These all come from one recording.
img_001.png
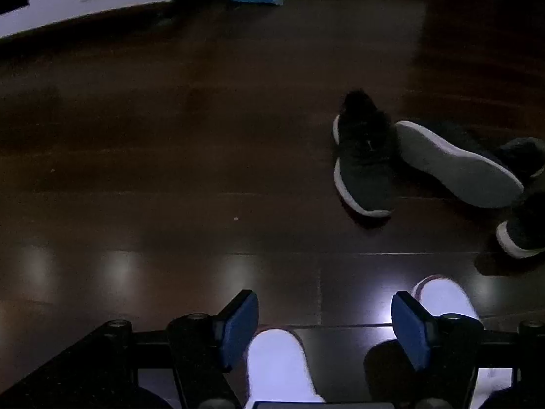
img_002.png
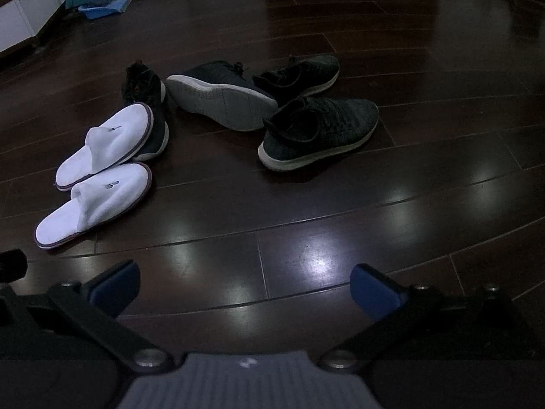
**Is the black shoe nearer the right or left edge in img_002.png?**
left

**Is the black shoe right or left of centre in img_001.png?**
right

